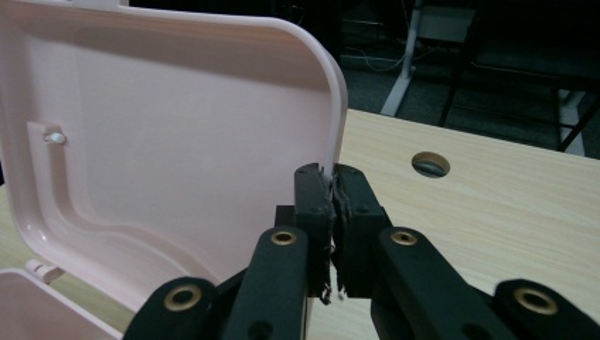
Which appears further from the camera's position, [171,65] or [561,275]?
[561,275]

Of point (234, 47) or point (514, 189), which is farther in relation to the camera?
point (514, 189)

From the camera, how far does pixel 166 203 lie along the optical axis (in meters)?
0.198

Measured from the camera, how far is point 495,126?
1388 mm

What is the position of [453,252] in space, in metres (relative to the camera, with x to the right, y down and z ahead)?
(0.163, 0.088, 0.324)

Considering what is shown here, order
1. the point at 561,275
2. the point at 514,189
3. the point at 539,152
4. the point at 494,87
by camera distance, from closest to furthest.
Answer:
1. the point at 561,275
2. the point at 514,189
3. the point at 539,152
4. the point at 494,87

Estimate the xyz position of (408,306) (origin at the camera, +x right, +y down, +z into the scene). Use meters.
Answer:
(0.020, 0.025, 0.056)

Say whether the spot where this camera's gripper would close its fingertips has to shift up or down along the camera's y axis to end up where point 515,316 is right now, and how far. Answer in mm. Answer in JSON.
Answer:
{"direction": "down", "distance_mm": 18}

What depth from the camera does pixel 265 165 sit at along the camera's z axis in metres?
0.165

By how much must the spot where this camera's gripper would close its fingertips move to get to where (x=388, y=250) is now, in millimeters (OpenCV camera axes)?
(11, 11, -45)

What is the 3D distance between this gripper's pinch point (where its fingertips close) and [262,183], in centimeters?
6.2

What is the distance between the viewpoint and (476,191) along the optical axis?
37.7 cm

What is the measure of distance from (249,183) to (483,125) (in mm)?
1524

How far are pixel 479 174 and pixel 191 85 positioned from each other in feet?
1.215

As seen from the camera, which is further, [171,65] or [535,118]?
[535,118]

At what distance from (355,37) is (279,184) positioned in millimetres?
2171

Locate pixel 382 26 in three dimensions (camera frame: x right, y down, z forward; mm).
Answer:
(537, -925, 1978)

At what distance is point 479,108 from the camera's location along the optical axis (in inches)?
58.75

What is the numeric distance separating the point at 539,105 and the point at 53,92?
6.069ft

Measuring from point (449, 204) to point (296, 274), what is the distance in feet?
1.166

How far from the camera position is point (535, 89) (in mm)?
1560

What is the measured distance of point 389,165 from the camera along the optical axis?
417mm

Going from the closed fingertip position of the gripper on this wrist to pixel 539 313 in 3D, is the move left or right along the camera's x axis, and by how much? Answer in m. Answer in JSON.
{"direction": "right", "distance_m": 0.032}

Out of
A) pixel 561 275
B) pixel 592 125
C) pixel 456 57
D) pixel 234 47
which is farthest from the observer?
pixel 456 57

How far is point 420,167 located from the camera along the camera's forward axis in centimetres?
42.0

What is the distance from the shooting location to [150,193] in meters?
0.201

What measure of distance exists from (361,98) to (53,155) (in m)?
1.528
